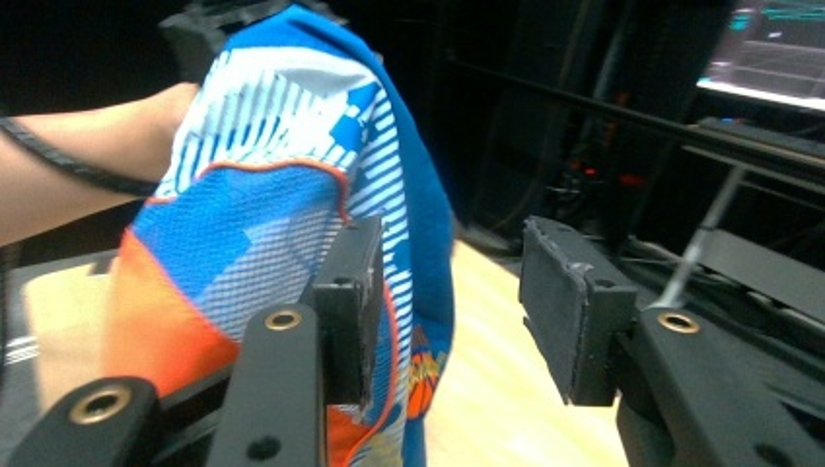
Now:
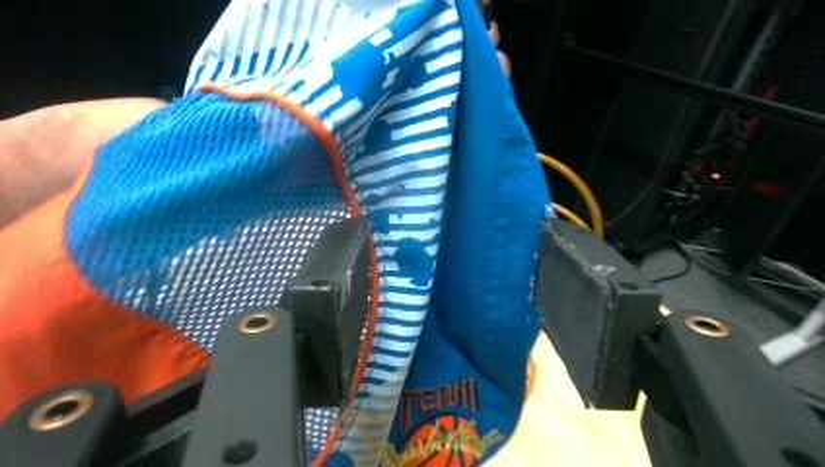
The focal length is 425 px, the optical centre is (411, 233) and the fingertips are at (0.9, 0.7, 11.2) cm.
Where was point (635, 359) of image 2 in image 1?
[320, 316]
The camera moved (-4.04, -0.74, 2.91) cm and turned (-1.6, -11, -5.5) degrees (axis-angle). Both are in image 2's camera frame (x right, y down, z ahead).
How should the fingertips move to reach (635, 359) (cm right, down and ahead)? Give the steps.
Match in image 1: (320, 316)
Lens distortion: small
Corrected for the turn = (320, 316) rotated by (1.6, 11, 5.5) degrees = (396, 297)
Parallax in x = 396 - 635 = -239 px
Pixels from centre = 396 - 411 = -15 px
Depth = (focal length * move right - pixels from centre * move ahead) / parallax = (425 * (-4.04) - (-15) * 2.91) / (-239) = (-1717 - (-43.65)) / (-239) = -1673.35 / (-239) = 7.0 cm
Right of the camera = (x - centre x) * depth / focal length = (635 - 411) * 7.0 / 425 = 3.7 cm
Down from the camera = (y - centre y) * depth / focal length = (359 - 233) * 7.0 / 425 = 2.1 cm
From the fingertips = (right, down, depth) - fingertips = (3.7, 2.1, 7.0) - (0.9, 0.7, 11.2) = (2.8, 1.4, -4.2) cm
Between the fingers? maybe
